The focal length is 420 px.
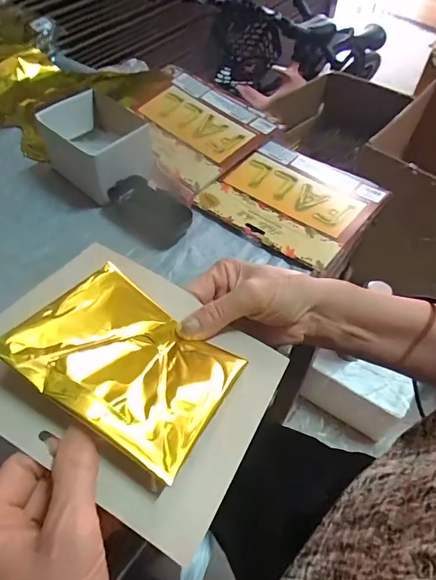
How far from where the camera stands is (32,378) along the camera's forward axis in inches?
9.64

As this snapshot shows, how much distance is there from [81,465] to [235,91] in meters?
1.18

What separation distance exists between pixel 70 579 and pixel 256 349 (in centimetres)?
19.8

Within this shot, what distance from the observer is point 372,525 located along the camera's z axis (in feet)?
0.95

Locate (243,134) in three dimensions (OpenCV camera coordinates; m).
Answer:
(0.035, -0.215, 0.582)

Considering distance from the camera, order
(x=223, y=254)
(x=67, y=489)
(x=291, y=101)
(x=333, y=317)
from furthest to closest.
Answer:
(x=291, y=101) > (x=223, y=254) > (x=333, y=317) > (x=67, y=489)

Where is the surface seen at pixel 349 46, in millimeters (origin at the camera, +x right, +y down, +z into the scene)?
(484, -896, 1555)

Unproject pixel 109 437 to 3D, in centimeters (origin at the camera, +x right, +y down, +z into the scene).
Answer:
(-6.1, 8.4, 23.8)

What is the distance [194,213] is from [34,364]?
1.043 ft

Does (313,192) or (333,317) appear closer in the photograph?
(333,317)

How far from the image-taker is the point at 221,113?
0.60m

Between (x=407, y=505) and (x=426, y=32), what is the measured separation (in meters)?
2.73

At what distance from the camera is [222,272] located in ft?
1.18

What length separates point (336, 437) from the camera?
1068mm

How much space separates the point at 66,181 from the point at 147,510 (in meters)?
0.45

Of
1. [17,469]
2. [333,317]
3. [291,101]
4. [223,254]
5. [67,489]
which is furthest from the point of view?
[291,101]

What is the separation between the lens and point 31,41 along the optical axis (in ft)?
2.41

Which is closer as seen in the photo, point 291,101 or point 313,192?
point 313,192

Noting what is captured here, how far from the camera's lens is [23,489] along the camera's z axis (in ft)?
0.75

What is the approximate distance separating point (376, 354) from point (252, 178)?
0.29 m

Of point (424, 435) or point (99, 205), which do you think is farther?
point (99, 205)

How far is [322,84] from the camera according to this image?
1330 mm

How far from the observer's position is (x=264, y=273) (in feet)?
1.13
